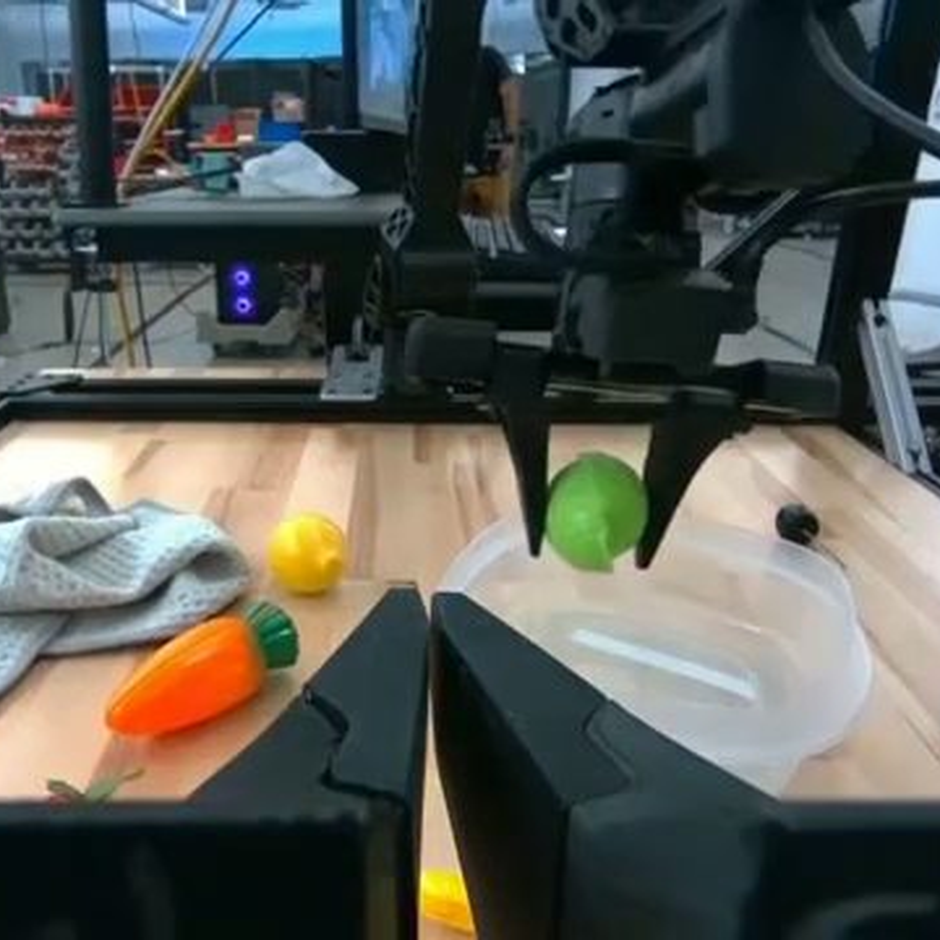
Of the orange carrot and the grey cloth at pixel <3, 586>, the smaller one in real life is the orange carrot.
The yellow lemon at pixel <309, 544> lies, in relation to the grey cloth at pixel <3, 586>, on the right side of it in the image.
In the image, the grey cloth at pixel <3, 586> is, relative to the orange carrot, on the left.
